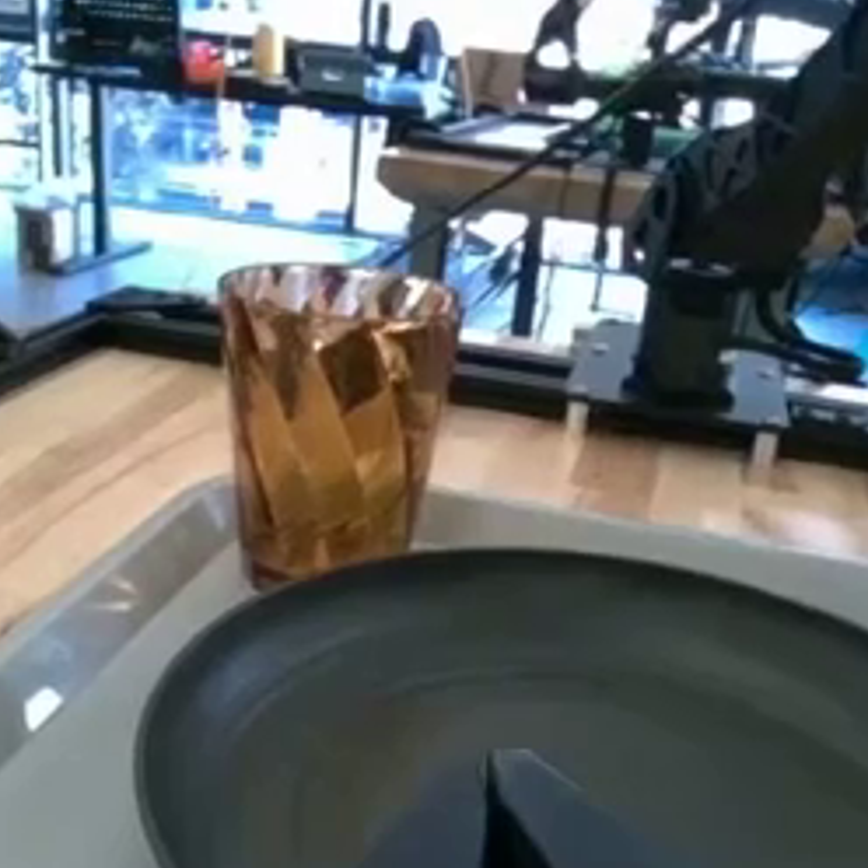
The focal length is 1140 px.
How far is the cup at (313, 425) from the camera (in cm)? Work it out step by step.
Real size ≈ 7.9 cm
Opposite edges: (232, 425), (439, 425)
Size in the image = 439 - 232 = 207 px
Depth = focal length * real size / size in the image = 1140 * 7.9 / 207 = 43.5 cm
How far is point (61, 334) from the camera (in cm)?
73.4
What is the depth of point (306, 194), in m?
4.24
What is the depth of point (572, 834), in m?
0.09
